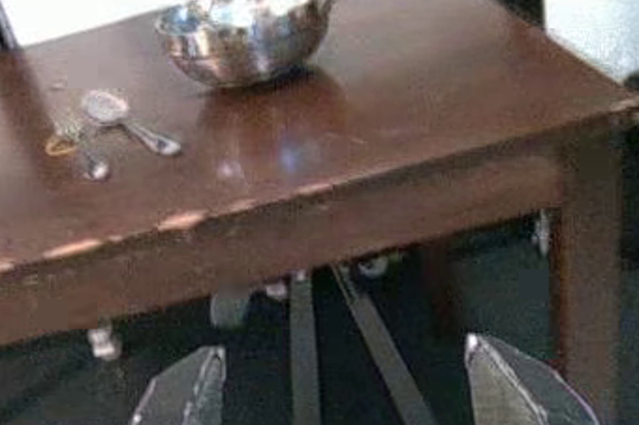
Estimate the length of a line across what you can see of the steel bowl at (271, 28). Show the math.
Physical size ~ 13.5 cm
Edges: (170, 54), (327, 14)
Size in the image = sqrt((327 - 170)**2 + (54 - 14)**2) = 162 px
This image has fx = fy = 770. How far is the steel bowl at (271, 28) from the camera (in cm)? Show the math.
Distance from the camera = focal length * physical size / size in the image = 770 * 13.5 / 162 = 64.2 cm
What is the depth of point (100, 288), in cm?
50.4
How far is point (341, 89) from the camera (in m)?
0.608
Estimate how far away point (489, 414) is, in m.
0.104
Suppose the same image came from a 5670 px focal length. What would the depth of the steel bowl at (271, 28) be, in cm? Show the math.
Distance from the camera = focal length * physical size / size in the image = 5670 * 13.5 / 162 = 472.5 cm
